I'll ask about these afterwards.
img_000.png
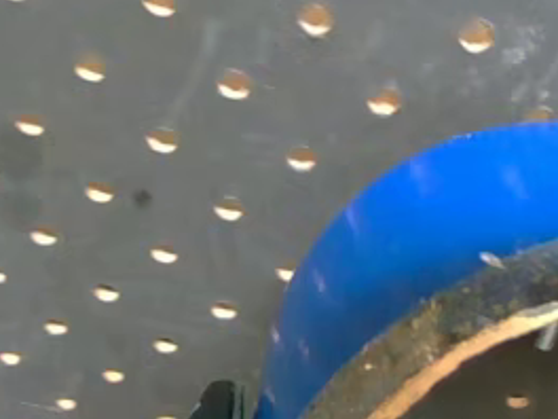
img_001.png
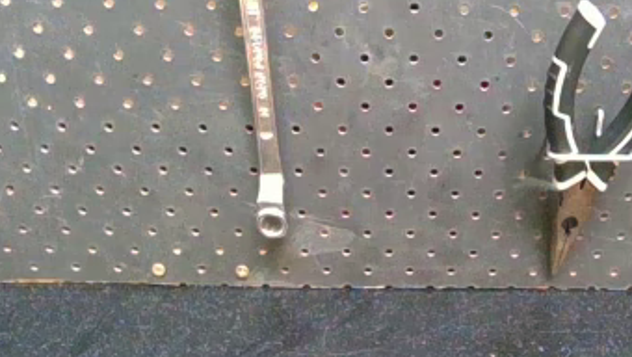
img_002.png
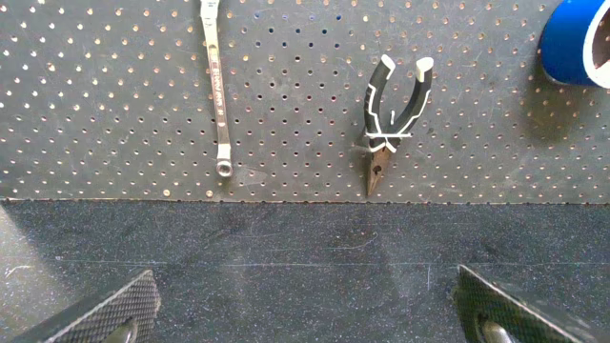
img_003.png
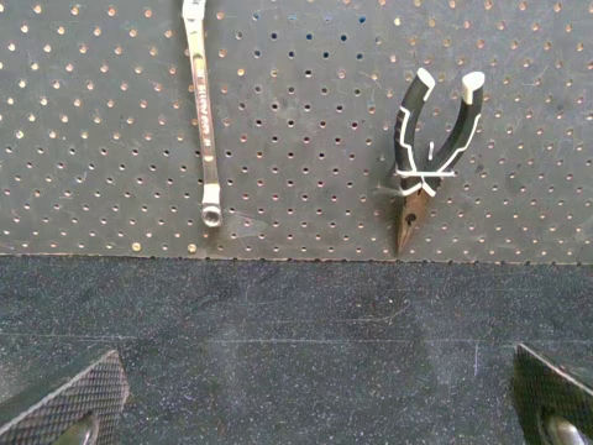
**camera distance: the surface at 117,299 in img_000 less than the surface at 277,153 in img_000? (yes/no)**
no

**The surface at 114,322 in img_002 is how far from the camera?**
8.2 cm

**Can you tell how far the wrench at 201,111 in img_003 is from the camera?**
30.9 cm

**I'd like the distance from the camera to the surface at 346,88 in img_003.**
31.1 cm

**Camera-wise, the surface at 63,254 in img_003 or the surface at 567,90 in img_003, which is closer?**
the surface at 567,90 in img_003

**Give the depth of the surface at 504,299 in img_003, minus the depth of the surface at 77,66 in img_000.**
20.4 cm

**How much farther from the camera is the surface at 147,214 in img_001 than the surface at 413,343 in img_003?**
8.2 cm

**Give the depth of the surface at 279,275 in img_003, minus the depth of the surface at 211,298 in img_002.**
10.0 cm

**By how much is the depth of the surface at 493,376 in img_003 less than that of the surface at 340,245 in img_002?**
5.0 cm

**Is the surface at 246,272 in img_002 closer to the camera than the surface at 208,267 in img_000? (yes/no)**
no

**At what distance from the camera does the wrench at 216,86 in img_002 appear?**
30.8 cm

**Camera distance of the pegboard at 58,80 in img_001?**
35.3 cm

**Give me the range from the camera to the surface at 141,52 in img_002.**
30.2 cm

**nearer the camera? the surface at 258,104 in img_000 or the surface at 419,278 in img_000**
the surface at 419,278 in img_000

